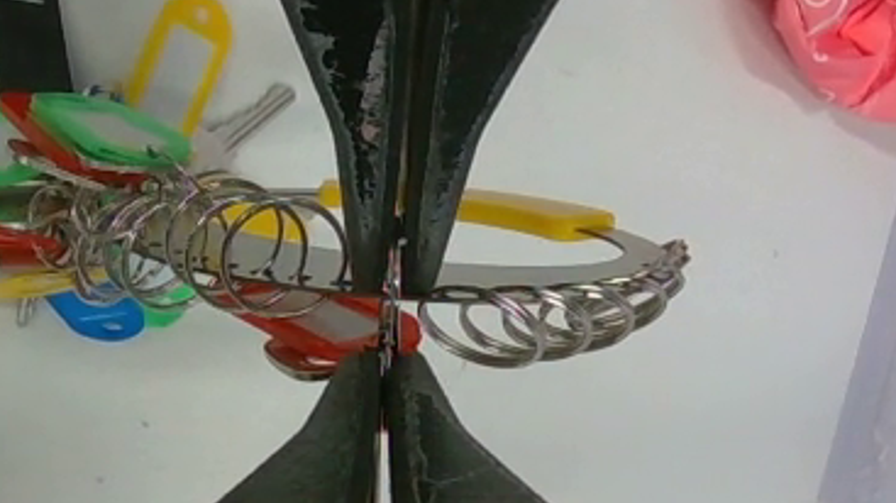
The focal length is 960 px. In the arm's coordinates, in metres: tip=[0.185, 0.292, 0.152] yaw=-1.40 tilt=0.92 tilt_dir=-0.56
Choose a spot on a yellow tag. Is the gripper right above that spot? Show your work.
Yellow tag: pixel (194, 13)
Where the gripper would land: (317, 341)
Error right in the image ≈ 0.050 m (measured parallel to the ground, though from here the point appears left of the landing spot)
Error up in the image ≈ 0.054 m
Image right, in the arm's axes = (cos(yaw), sin(yaw)) = (cos(-1.40), sin(-1.40)) = (0.170, -0.985)
Image up, in the arm's axes = (-sin(yaw), cos(yaw)) = (0.985, 0.170)
Move = error right * image right + error up * image up = 0.050 * (0.170, -0.985) + 0.054 * (0.985, 0.170) = (0.062, -0.040) m
Goal = tip + move = (0.185, 0.292) + (0.062, -0.040) = (0.247, 0.252) m
Length of the move = sqrt(0.062^2 + (-0.040)^2) = 0.074 m
Lined up (within 0.02 m)? 0.074 >= 0.02, so no
